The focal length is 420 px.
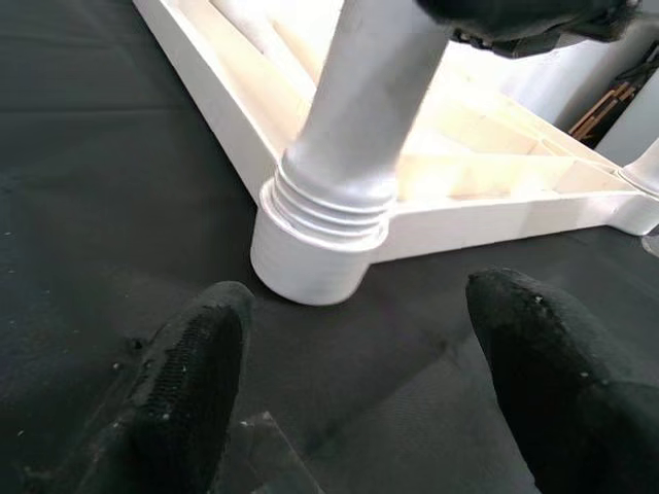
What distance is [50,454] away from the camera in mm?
114

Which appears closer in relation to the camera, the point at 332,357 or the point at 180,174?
the point at 332,357

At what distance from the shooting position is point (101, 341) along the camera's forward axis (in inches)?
5.59

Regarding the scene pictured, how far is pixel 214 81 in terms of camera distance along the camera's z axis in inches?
9.52

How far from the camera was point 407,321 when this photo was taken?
0.667 feet

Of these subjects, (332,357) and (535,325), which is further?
(332,357)

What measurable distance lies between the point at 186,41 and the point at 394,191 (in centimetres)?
20.1

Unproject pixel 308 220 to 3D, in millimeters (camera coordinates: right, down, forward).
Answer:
(-9, -10, 154)

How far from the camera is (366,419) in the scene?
15.8cm

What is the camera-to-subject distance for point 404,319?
204 mm

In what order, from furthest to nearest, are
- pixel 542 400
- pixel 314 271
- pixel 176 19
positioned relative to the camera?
pixel 176 19
pixel 314 271
pixel 542 400

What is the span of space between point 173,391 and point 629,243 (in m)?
0.451

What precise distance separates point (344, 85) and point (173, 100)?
0.202 metres

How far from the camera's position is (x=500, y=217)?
10.03 inches

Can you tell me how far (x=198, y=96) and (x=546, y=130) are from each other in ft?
1.103

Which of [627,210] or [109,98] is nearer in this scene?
[109,98]

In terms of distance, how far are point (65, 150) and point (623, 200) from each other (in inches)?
16.33

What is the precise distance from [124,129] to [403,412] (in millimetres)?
216

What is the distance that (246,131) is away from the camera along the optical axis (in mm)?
215

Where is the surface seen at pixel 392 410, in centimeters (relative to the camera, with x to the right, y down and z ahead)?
(2.4, 6.4, 16.4)

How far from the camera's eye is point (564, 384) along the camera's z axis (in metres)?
0.064

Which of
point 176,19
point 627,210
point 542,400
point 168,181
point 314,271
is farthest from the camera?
point 627,210

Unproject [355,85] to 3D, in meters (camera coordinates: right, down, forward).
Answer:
(0.007, -0.049, 0.127)
